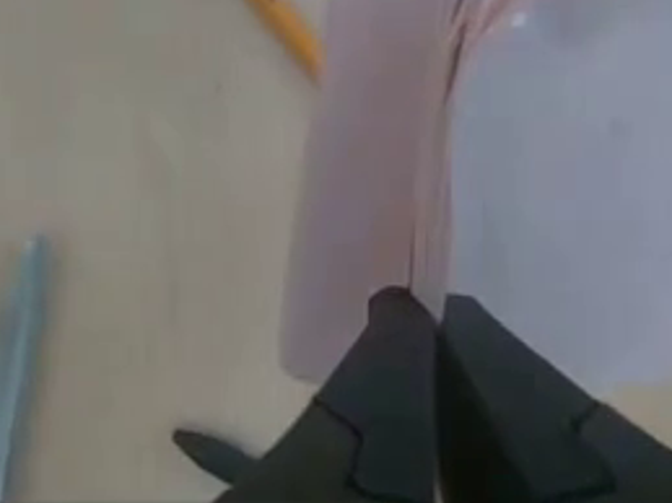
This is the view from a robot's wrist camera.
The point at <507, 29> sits 11.4 cm from the camera.
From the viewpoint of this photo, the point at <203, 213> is 25.0 cm away.
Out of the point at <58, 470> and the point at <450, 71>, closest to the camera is the point at <450, 71>.
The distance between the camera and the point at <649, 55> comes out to 12.2 cm.
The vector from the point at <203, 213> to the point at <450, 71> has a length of 14.6 cm.
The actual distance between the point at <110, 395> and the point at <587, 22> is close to 17.6 cm.
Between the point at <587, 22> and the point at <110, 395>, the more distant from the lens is the point at <110, 395>.
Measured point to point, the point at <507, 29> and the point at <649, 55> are 2.4 cm apart.
